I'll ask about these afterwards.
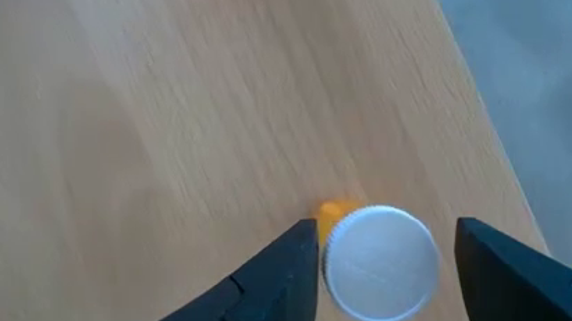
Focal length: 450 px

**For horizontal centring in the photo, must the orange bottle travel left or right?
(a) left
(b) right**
(a) left

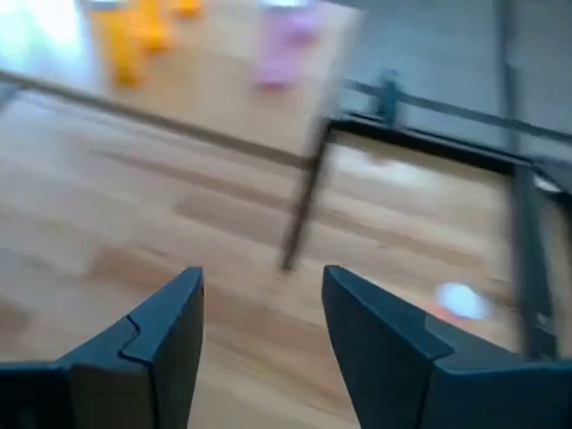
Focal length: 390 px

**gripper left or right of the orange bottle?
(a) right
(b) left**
(a) right

